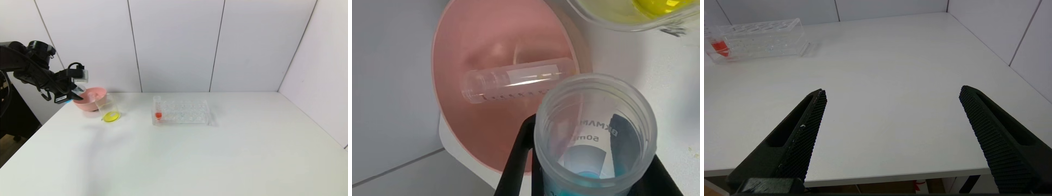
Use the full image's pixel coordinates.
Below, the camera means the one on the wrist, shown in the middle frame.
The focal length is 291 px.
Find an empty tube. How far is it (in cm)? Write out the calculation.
Location: (517, 80)
Endpoints: (515, 64), (520, 96)
Apparent span = √((520 - 515)² + (96 - 64)²) = 32 px
Real span ≈ 2.8 cm
Distance = focal length × real span / apparent span = 291 × 2.8 / 32 = 25.5 cm
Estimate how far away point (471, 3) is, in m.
0.223
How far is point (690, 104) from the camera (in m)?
0.226
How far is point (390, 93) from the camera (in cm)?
30.8
